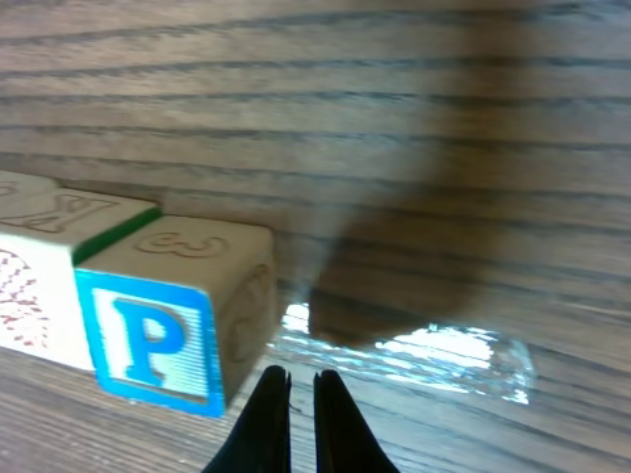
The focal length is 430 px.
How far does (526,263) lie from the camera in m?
0.086

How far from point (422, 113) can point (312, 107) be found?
0.072 ft

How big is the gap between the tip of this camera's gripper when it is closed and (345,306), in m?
0.020

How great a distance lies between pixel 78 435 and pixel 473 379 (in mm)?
143

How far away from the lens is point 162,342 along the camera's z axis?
0.080 metres

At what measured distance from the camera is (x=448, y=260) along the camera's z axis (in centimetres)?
9.1

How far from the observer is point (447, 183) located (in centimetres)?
8.5

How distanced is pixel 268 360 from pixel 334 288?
31 millimetres

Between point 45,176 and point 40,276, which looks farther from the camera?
point 45,176

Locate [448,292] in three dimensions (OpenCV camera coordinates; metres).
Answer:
(0.029, 0.012, 0.093)

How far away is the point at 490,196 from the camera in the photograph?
8.3cm

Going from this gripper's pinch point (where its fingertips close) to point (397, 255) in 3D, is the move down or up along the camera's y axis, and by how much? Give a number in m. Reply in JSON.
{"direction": "up", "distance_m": 0.030}

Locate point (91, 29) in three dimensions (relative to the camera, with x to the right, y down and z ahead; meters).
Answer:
(-0.049, -0.046, 0.093)

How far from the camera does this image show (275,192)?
0.096 metres

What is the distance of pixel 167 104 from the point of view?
0.095m

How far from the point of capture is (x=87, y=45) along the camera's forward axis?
9.5 cm

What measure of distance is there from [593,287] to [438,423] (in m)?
0.051

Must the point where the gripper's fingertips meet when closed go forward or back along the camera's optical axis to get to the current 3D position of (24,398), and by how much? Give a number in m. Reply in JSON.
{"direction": "forward", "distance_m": 0.062}

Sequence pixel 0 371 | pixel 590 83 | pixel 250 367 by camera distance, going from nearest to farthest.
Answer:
pixel 590 83 → pixel 250 367 → pixel 0 371

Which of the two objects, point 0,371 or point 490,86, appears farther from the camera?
point 0,371

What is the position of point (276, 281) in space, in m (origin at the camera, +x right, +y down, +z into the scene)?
(-0.009, 0.011, 0.105)

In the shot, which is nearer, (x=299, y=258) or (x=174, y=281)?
(x=174, y=281)

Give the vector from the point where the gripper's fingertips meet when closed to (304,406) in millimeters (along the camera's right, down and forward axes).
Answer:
(-3, 13, 24)

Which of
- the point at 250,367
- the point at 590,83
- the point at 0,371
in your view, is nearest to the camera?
the point at 590,83

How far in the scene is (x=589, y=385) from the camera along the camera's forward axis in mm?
93

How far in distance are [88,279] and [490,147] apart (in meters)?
0.079

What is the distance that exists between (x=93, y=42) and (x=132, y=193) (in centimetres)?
3.5
